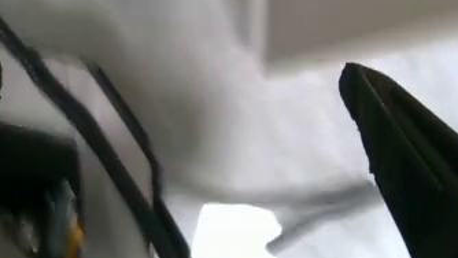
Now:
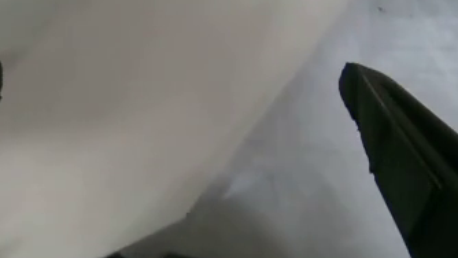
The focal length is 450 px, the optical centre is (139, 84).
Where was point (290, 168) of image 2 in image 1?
out of view
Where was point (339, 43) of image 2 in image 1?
out of view
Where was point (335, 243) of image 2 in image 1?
[200, 46]
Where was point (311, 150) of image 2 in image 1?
out of view
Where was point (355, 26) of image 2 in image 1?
out of view
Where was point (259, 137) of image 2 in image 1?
out of view
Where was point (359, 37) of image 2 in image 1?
out of view
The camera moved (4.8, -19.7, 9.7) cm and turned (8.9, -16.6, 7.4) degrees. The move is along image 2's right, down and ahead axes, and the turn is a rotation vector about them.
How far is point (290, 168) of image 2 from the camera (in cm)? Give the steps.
Match in image 1: out of view, so can't triangulate
Estimated depth ≈ 66.2 cm
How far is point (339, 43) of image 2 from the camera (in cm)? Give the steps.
Match in image 1: out of view, so can't triangulate
Estimated depth ≈ 66.0 cm
